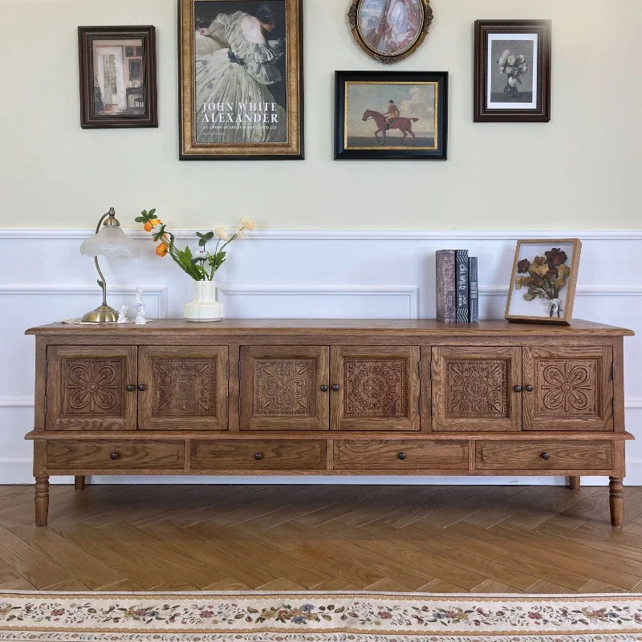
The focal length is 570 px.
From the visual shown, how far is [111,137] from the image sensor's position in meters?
2.85

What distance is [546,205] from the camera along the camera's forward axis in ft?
9.32

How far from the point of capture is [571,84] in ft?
9.24

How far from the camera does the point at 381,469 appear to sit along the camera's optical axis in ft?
7.64

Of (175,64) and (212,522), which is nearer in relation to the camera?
(212,522)

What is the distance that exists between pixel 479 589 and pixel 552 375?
0.91 metres

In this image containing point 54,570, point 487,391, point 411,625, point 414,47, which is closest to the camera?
point 411,625

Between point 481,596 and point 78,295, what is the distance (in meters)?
2.27

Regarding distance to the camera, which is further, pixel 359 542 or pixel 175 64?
pixel 175 64

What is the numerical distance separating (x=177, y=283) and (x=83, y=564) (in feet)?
4.51

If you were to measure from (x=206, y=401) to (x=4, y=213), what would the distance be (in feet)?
4.99

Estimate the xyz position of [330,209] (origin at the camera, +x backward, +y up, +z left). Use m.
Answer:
(-2.87, 0.56, -0.05)

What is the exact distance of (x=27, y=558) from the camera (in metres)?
2.04

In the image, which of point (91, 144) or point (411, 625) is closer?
point (411, 625)

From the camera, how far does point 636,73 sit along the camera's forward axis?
2809 mm

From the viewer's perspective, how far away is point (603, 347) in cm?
231

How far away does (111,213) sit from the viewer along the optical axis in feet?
8.49

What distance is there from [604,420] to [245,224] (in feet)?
5.87

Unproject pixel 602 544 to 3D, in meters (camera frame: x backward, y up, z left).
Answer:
(-2.17, -0.85, -1.07)

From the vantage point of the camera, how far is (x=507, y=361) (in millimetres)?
2318

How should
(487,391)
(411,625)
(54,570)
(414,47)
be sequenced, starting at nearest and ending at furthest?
1. (411,625)
2. (54,570)
3. (487,391)
4. (414,47)

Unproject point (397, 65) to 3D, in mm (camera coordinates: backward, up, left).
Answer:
(-2818, 1267, -380)

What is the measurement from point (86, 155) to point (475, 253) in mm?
2017
